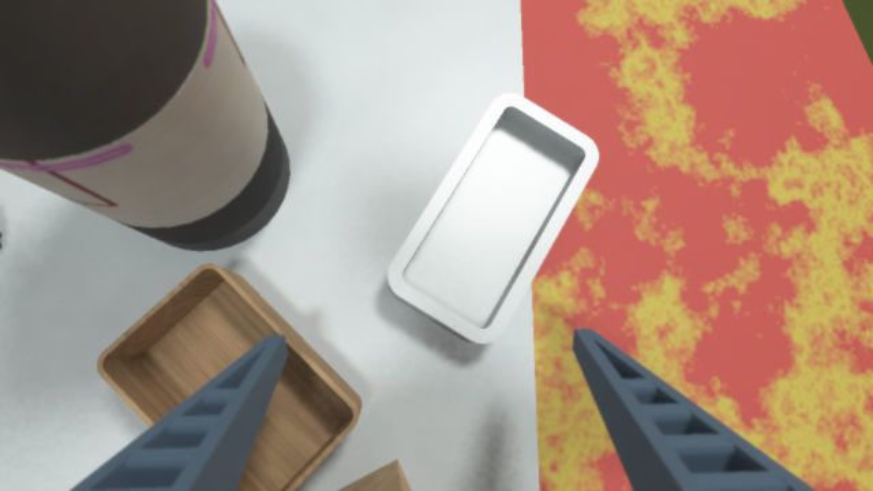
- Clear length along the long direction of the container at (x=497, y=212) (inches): 3
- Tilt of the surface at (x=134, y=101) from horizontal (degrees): 90
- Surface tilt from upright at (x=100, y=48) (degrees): 28
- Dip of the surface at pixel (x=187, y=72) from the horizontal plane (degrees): 89
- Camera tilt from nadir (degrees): 12
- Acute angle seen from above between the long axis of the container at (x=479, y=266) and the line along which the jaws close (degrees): 58
